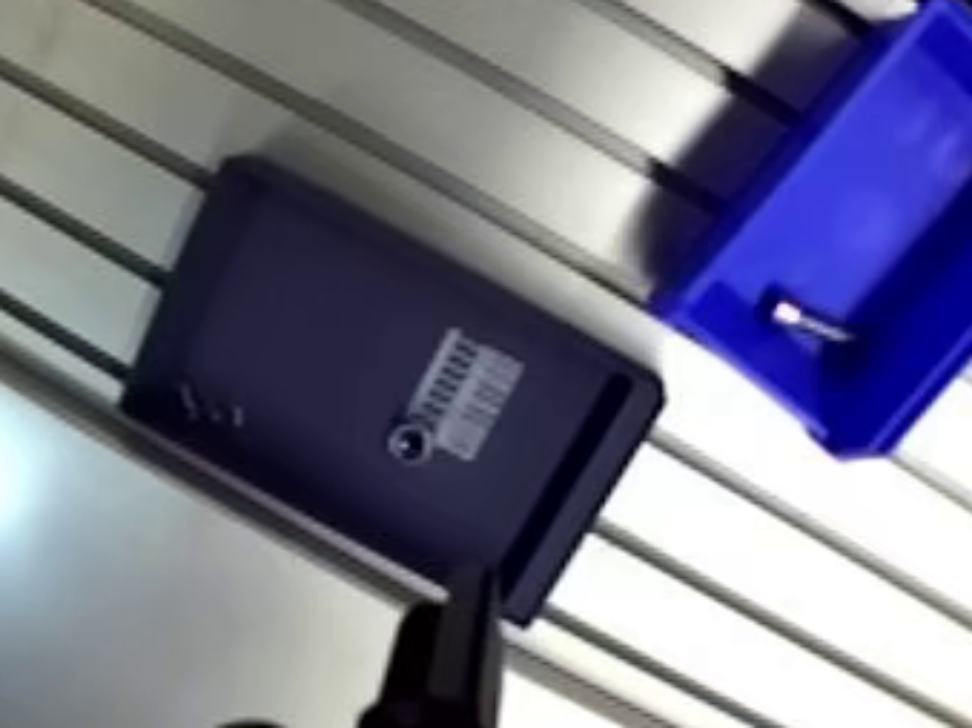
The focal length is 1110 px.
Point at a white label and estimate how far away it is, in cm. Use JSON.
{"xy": [460, 374], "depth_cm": 47.4}
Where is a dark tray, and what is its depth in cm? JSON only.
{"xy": [270, 285], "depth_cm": 46.3}
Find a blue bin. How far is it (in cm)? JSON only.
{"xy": [918, 153], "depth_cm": 44.3}
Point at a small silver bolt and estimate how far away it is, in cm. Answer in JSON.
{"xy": [812, 322], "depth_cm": 46.2}
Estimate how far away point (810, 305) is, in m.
0.47
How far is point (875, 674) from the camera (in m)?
0.53
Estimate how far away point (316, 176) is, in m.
0.45
